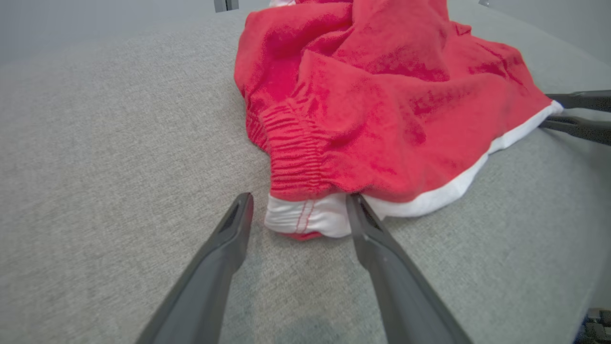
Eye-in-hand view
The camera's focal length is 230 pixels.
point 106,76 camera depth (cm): 19.1
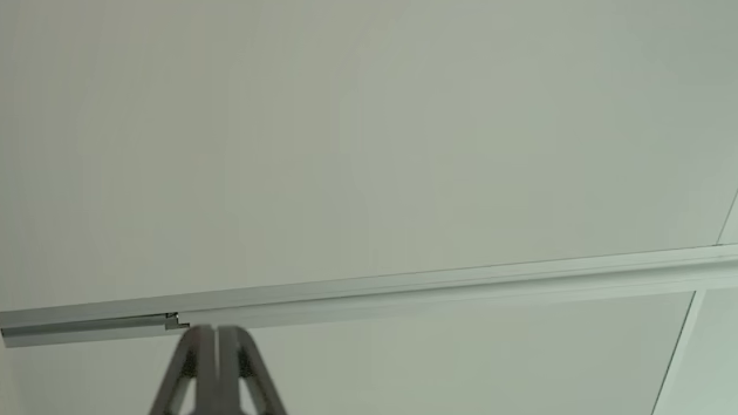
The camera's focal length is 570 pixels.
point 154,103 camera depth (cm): 64.7
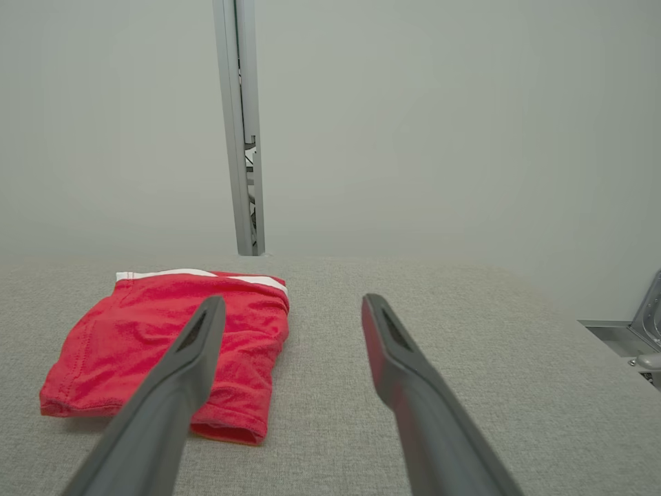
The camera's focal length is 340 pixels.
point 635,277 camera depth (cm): 89.0
